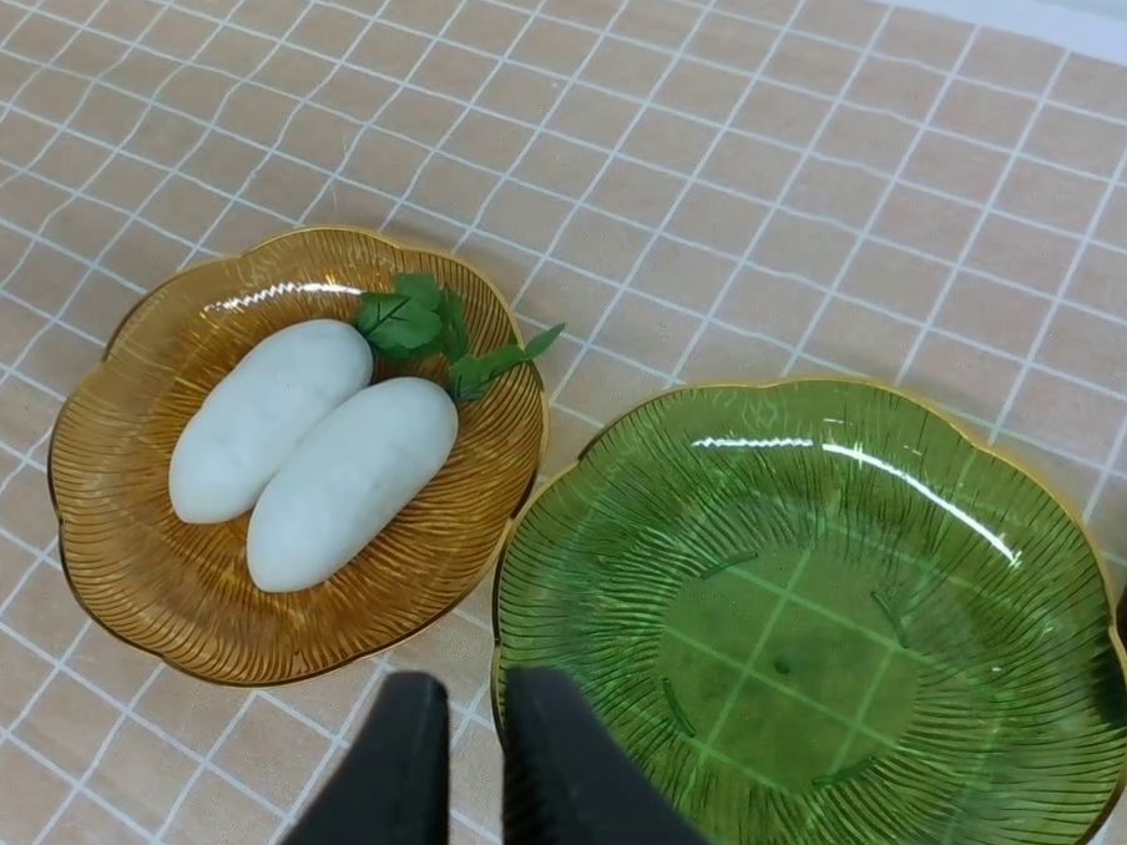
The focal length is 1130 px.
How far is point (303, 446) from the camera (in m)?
0.503
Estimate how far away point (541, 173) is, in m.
0.631
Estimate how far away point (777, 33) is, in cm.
64.9
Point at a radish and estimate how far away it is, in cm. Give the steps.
Position in the image: (302, 370)
Edge pixels: (173, 510), (348, 324)
Apparent span = √((348 - 173)² + (510 - 324)²) = 255 px
True span ≈ 12.2 cm
Depth = focal length × true span / apparent span = 1130 × 12.2 / 255 = 54.1 cm
